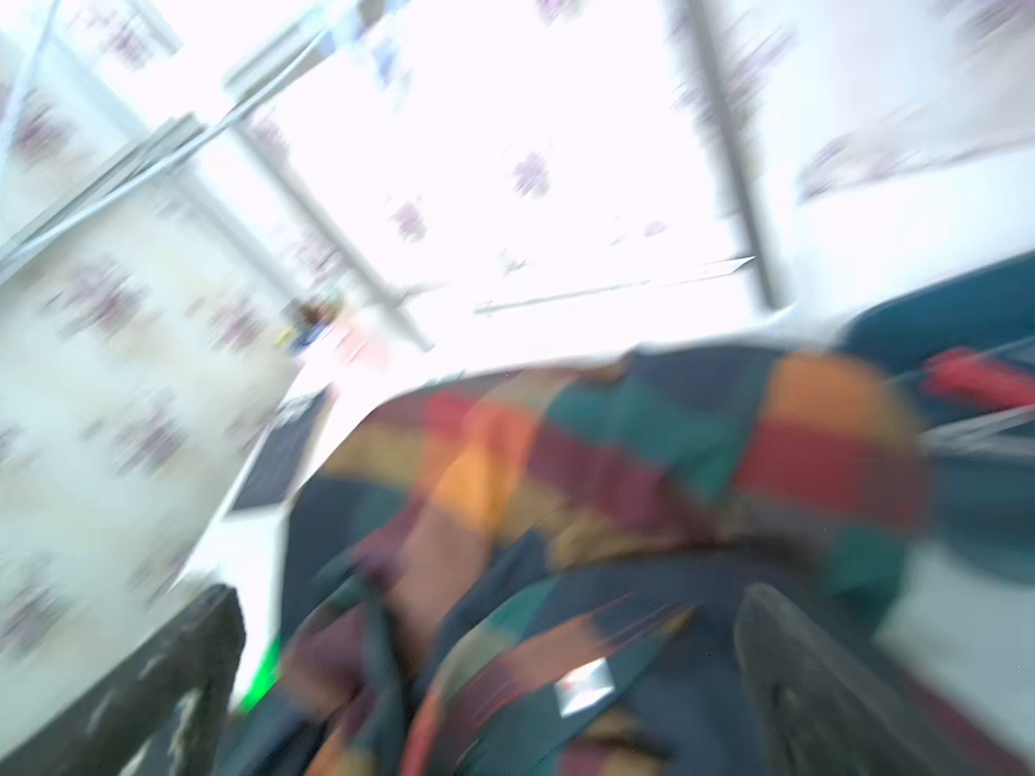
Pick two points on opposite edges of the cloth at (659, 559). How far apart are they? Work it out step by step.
True size: about 33.5 cm
Endpoints: (285, 561), (903, 558)
Size in pixels = sqrt((903 - 285)^2 + (561 - 558)^2) = 618 px
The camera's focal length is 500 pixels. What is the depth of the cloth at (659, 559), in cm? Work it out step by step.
Depth = focal length * true size / size in pixels = 500 * 33.5 / 618 = 27.1 cm
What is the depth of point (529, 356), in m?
0.578
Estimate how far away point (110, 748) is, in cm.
6.2
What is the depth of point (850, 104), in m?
0.480
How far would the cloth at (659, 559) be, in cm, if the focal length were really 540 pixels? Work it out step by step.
Depth = focal length * true size / size in pixels = 540 * 33.5 / 618 = 29.3 cm
